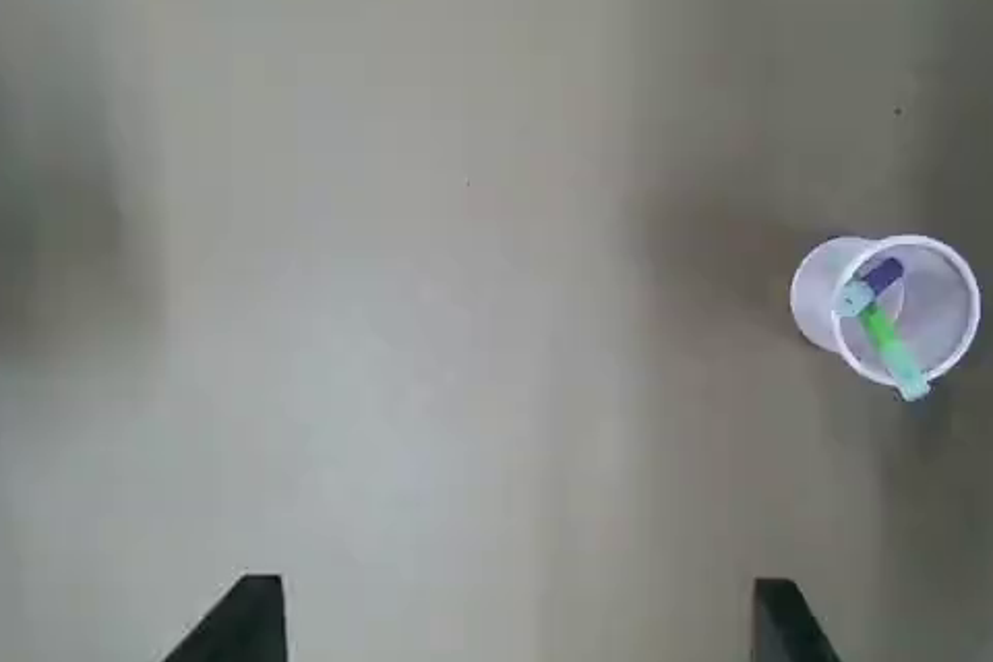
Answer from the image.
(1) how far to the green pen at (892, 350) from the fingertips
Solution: Approx. 38.1 centimetres.
